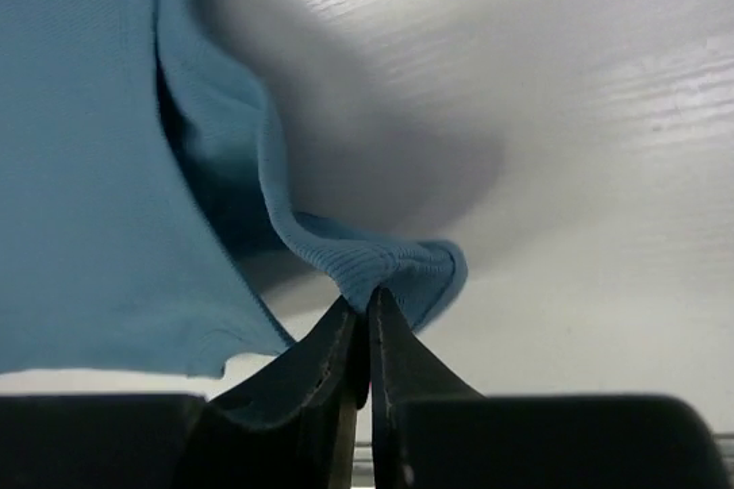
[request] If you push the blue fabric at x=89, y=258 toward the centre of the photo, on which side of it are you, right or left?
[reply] left
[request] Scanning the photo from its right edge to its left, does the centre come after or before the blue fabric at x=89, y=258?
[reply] before
